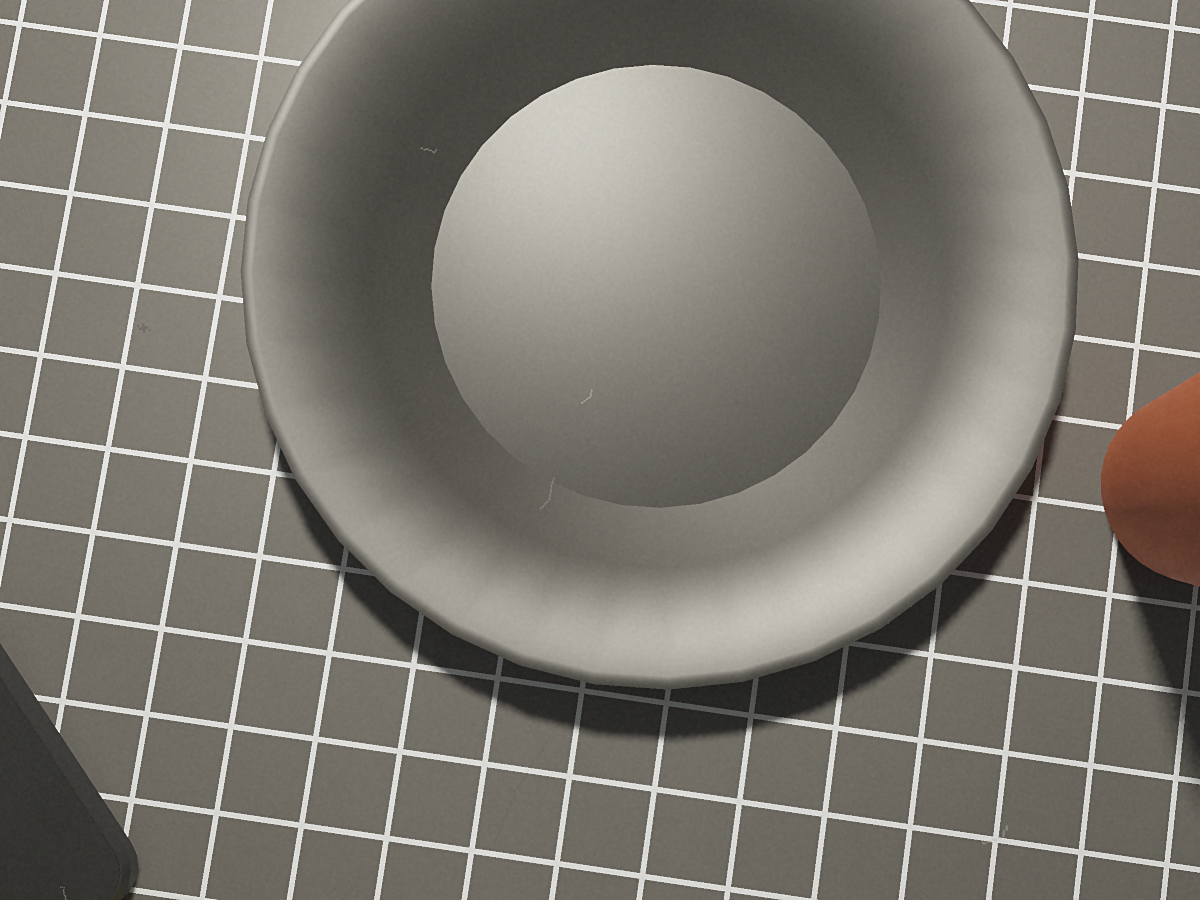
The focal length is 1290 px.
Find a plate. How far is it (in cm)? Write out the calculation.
Location: (660, 316)
Endpoints: (247, 345), (1072, 345)
Span in pixels = 1072 - 247 = 825 px
True span ≈ 19.7 cm
Depth = focal length · true span / span in pixels = 1290 · 19.7 / 825 = 30.8 cm
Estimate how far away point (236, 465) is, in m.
0.33
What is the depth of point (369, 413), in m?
0.32
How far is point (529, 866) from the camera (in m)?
0.32
